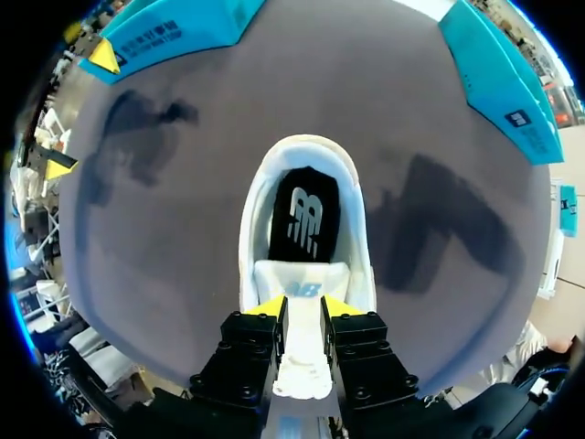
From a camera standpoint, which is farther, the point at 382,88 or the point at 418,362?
the point at 418,362

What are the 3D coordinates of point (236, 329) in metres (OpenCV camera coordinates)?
(-0.031, 0.048, 0.074)

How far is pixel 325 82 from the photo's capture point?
0.20 metres

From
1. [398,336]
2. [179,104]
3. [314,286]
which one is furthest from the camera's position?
[398,336]

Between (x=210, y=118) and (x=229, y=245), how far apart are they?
16.2cm

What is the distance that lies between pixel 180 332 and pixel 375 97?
440 mm

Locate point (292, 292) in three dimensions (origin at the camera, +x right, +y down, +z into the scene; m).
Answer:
(-0.008, 0.043, 0.117)

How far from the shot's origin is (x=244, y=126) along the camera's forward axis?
0.20m

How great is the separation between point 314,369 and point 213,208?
0.640ft

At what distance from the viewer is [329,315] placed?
0.09 meters

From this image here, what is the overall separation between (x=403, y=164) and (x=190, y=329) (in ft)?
1.23

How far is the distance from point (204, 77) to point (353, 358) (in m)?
0.34

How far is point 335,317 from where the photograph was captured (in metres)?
0.09

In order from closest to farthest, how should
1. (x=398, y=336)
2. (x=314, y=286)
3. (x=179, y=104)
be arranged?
(x=314, y=286)
(x=179, y=104)
(x=398, y=336)

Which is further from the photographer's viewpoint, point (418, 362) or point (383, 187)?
point (418, 362)

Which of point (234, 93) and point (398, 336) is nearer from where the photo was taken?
point (234, 93)

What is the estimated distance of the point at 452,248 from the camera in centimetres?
22.1

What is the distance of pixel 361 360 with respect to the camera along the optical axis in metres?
0.06

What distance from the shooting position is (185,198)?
0.666 feet

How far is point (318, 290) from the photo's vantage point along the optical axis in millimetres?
117

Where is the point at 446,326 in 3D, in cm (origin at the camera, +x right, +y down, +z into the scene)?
(24.6, 17.8, 23.4)

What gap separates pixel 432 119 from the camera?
20.4 centimetres
